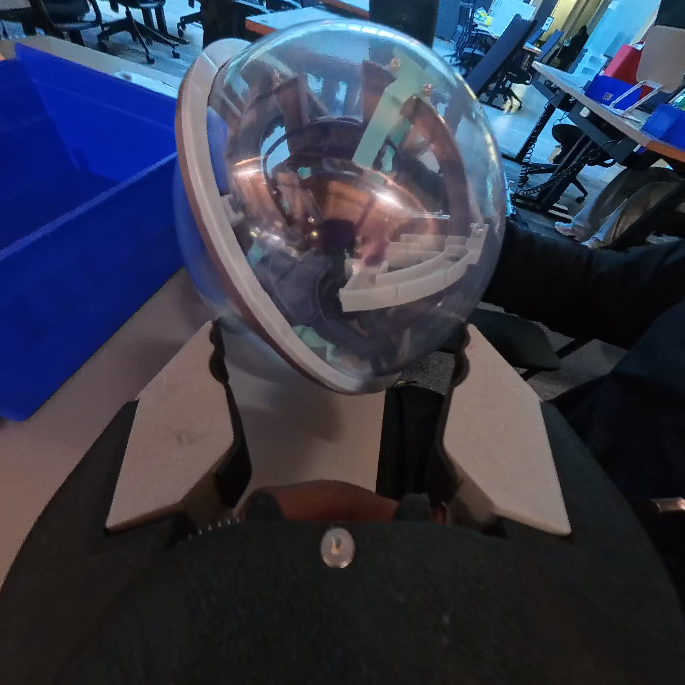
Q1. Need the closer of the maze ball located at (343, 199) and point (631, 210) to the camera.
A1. The maze ball located at (343, 199).

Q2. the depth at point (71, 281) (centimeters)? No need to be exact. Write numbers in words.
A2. Seventeen centimetres.

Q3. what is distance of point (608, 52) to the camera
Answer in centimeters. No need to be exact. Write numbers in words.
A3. Four hundred forty-one centimetres.

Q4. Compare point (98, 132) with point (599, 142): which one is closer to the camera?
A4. Point (98, 132).

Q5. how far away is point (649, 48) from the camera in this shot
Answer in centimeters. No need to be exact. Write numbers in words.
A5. One hundred fifty-nine centimetres.

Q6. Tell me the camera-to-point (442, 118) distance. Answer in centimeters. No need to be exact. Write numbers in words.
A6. Eleven centimetres.

